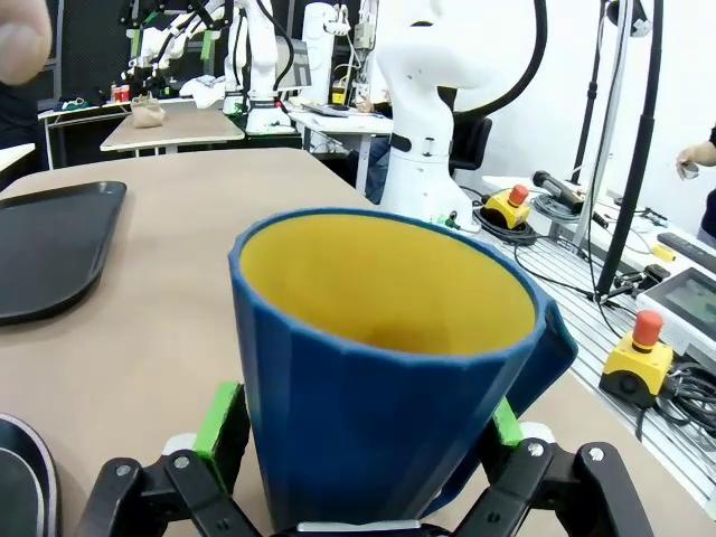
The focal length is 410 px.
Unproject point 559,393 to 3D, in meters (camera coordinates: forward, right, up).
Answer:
(0.228, 0.129, -0.074)

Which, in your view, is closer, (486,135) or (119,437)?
(119,437)

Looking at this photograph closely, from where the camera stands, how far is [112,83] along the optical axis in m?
3.411

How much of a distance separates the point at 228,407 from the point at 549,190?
1032mm

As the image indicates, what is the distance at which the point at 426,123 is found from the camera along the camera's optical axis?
26.67 inches

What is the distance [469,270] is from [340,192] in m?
0.457

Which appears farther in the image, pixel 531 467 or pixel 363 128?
pixel 363 128

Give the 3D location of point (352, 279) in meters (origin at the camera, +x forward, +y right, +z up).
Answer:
(0.125, -0.001, -0.001)

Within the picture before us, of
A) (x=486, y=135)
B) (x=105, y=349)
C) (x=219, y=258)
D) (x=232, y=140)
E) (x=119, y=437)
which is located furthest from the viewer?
(x=486, y=135)

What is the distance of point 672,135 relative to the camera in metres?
1.609

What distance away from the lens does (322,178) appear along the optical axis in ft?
1.997

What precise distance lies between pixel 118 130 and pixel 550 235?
6.238 feet

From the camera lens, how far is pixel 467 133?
2.818m

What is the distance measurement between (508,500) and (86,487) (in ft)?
0.585

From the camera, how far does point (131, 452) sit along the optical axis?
0.538ft

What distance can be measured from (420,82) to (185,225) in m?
0.480

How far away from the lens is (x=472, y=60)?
57.0cm

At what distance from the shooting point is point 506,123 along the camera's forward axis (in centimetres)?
292.4

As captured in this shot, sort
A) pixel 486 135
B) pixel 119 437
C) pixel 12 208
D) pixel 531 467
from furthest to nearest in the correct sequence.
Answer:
1. pixel 486 135
2. pixel 12 208
3. pixel 119 437
4. pixel 531 467

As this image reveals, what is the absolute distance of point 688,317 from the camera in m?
0.491

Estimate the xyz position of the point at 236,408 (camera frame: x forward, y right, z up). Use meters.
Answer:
(0.120, -0.039, -0.042)

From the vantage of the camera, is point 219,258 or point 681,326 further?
point 681,326

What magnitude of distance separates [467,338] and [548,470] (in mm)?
44
